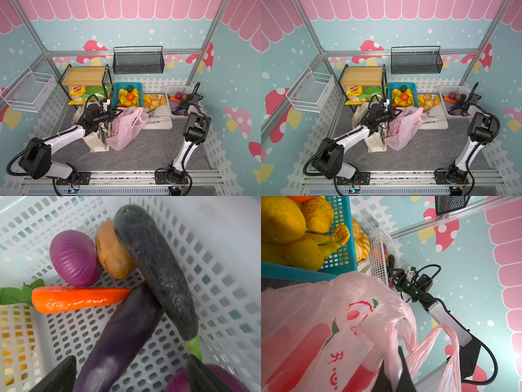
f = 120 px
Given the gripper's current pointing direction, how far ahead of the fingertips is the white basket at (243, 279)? About 0.010 meters.
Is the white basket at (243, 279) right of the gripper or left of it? Right.
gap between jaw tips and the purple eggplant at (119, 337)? About 0.038 meters.
